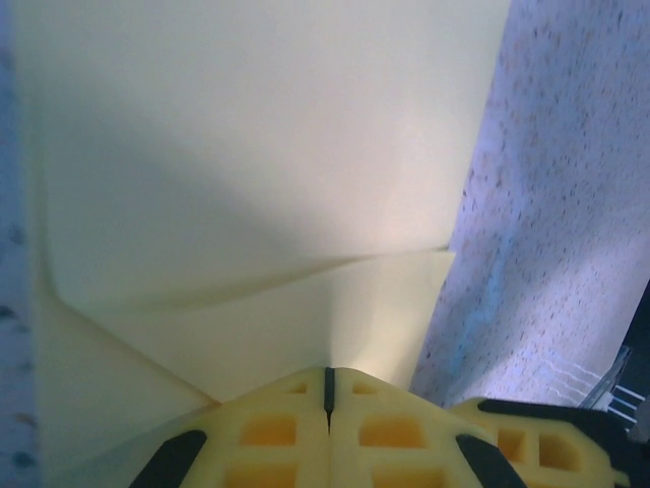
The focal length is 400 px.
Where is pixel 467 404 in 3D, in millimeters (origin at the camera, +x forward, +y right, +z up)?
(128, 47, -52)

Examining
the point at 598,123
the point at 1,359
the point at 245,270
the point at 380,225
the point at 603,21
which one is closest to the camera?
the point at 1,359

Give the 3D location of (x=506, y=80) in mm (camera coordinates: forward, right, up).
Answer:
(107, 49, 44)

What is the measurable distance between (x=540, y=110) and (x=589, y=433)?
98mm

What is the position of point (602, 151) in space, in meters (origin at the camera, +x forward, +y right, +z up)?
(0.184, 0.131, 0.043)

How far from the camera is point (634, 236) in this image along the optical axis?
0.305 meters

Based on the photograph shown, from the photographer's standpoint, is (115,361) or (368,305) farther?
(368,305)

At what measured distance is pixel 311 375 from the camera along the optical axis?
3.33 inches

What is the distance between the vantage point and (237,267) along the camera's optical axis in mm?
68

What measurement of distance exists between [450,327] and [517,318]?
0.064 m

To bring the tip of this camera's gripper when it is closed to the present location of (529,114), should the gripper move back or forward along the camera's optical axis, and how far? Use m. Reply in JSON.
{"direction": "forward", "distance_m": 0.030}

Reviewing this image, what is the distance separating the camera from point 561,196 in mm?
166

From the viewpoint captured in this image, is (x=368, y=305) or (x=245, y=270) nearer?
(x=245, y=270)

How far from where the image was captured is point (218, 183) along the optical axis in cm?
6.1

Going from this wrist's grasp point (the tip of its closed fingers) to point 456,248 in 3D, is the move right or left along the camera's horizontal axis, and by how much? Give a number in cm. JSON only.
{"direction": "right", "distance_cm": 3.8}

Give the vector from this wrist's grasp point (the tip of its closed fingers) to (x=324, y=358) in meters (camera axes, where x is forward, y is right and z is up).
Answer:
(-0.001, -0.001, 0.007)

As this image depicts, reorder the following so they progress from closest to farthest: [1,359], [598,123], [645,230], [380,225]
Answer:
[1,359], [380,225], [598,123], [645,230]

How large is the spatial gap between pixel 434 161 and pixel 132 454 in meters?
0.087

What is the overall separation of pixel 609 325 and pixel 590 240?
207mm

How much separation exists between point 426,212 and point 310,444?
0.063 meters

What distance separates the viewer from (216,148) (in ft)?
0.193

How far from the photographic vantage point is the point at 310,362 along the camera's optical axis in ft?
0.294

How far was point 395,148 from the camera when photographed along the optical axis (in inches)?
3.37

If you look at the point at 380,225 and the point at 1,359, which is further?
the point at 380,225

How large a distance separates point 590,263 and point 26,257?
0.903 feet

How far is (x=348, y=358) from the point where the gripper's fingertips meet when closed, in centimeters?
0.9

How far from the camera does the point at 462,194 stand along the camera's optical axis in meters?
0.111
